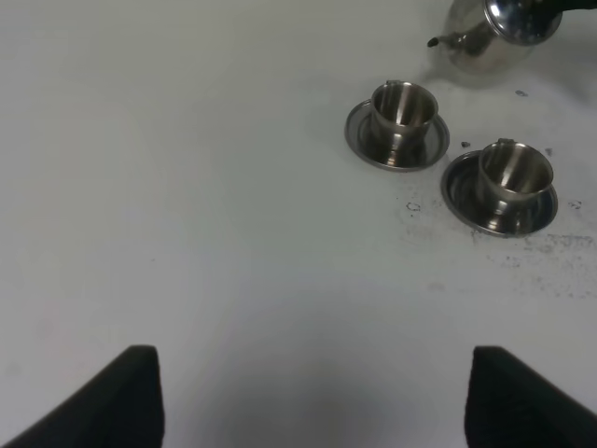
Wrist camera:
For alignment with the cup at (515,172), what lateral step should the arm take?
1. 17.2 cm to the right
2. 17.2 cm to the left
1
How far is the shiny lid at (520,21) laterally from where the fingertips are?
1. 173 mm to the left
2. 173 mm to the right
2
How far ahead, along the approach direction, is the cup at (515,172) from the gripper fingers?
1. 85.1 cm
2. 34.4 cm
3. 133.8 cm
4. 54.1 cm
2
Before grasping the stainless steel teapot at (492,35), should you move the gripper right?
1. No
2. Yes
2
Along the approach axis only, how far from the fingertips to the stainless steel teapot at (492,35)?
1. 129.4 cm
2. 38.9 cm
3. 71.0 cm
2
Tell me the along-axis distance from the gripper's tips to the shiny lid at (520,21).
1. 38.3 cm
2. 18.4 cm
1
